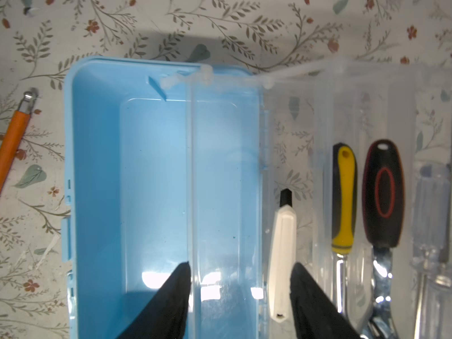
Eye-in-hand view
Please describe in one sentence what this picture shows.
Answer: The picture shows a light blue plastic container and clear plastic compartments holding several handled tools, resting on a surface with a floral pattern, with dark gripper fingers at the lower edge.
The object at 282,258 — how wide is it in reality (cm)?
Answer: 2 cm wide.
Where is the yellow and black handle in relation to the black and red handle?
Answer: The yellow and black handle is immediately to the left of the black and red handle.
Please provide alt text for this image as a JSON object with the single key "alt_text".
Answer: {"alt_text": "Overhead view of a blue plastic box beside clear compartments containing handled tools, on a floral-patterned surface."}
